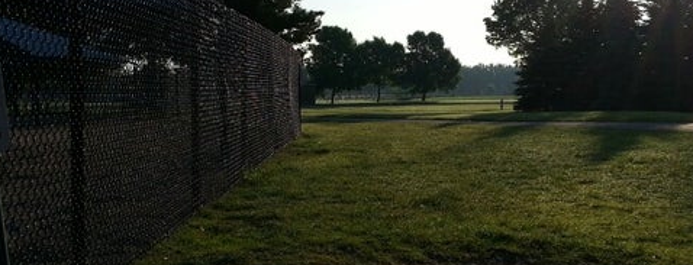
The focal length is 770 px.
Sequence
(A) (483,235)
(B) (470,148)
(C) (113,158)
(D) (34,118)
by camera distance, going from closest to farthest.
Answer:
1. (D) (34,118)
2. (C) (113,158)
3. (A) (483,235)
4. (B) (470,148)

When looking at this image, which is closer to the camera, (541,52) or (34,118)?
(34,118)

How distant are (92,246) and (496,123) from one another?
20.9 metres

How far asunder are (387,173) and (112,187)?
628 centimetres

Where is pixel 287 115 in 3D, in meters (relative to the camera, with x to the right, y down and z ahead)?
(-1.14, -0.34, 15.01)

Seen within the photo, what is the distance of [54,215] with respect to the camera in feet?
14.8

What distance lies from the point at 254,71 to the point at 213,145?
8.32 ft

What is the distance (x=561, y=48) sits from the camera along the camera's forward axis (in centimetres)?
4189

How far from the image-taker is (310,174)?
10386mm

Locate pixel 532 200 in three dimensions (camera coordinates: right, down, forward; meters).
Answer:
(2.06, 0.75, 8.42)

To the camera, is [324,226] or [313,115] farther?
[313,115]

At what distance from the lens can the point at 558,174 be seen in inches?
425

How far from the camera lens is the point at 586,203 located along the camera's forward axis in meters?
8.26

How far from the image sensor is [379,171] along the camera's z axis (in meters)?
11.0

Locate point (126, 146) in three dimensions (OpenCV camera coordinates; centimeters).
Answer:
(-144, 10, 510)

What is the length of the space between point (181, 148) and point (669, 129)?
15.7m

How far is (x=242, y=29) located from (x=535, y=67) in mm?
35432

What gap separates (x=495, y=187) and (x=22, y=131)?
662cm

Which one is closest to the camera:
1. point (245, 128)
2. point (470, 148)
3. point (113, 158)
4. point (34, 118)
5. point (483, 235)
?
point (34, 118)

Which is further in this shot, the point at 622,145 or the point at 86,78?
the point at 622,145

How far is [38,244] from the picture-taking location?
4866 mm

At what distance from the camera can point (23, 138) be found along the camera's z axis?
12.7 ft

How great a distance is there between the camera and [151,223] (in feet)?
18.6
